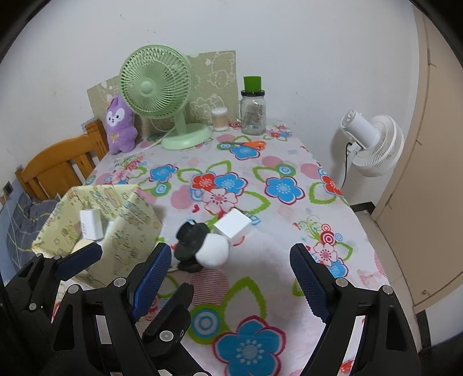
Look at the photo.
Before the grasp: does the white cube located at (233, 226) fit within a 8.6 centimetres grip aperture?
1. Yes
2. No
1

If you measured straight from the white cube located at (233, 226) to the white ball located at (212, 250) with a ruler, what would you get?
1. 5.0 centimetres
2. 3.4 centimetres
1

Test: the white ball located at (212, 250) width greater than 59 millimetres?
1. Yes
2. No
2

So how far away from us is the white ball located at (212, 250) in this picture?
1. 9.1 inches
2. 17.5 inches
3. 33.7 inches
1

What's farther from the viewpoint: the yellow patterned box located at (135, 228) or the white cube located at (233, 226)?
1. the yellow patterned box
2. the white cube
2

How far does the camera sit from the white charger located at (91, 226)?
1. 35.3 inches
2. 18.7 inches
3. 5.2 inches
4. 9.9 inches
4

